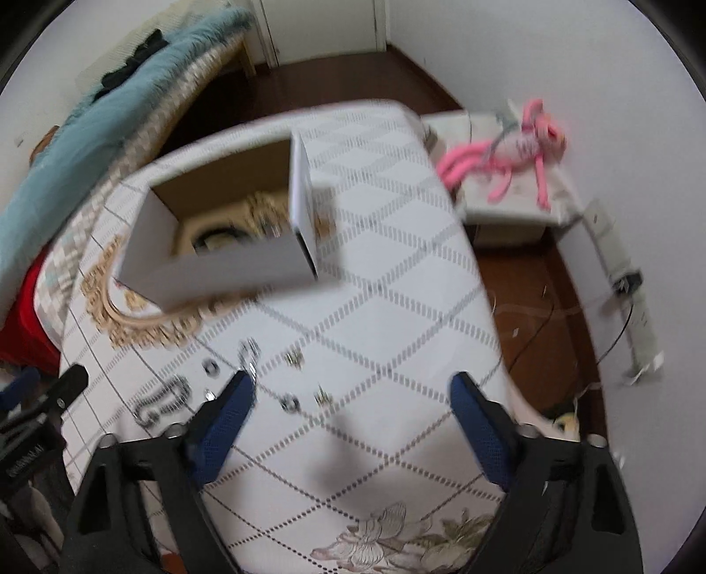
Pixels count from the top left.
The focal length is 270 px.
Question: What depth does the camera see point (245,462) at? (Unit: cm)
Answer: ~17.5cm.

Question: What depth does the camera see point (162,401) at? (Unit: cm)
Answer: ~19.7cm.

Question: What depth does the camera see point (379,208) at? (Unit: cm)
Answer: ~25.1cm.

Question: What depth does the camera see point (362,77) at? (Unit: cm)
Answer: ~121.3cm.

Question: What depth does the camera see point (148,298) at? (Unit: cm)
Answer: ~21.0cm.

